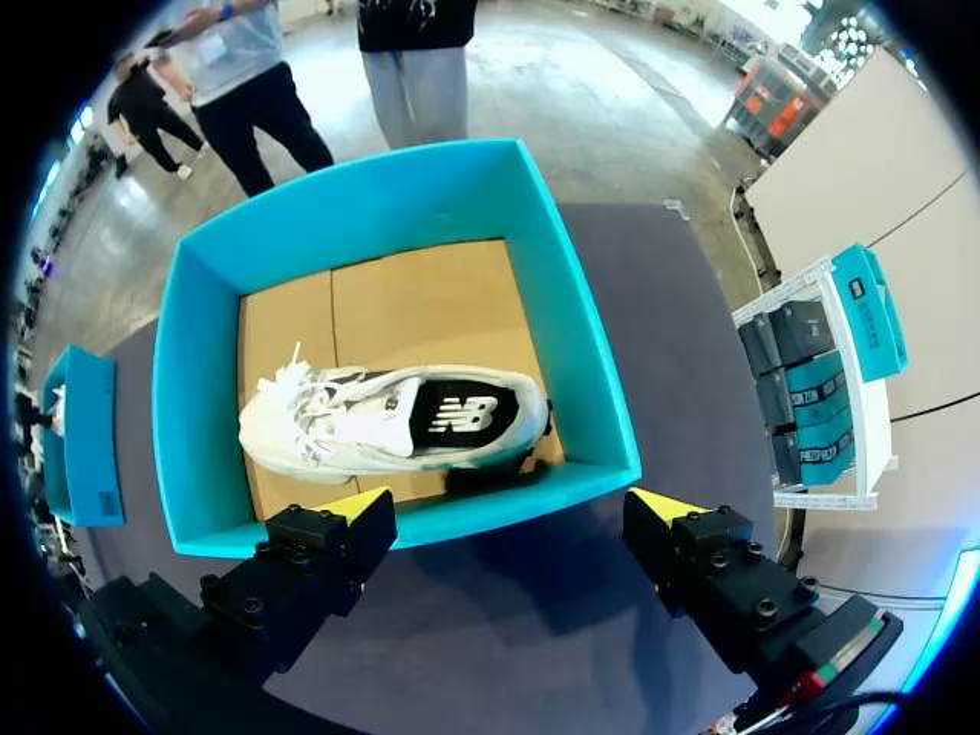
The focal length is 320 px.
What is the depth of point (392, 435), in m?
0.192
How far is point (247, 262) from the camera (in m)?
0.254
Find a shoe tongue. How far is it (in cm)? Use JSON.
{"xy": [375, 421], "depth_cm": 19.7}
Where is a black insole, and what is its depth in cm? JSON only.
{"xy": [457, 414], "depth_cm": 20.7}
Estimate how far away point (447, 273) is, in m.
0.343
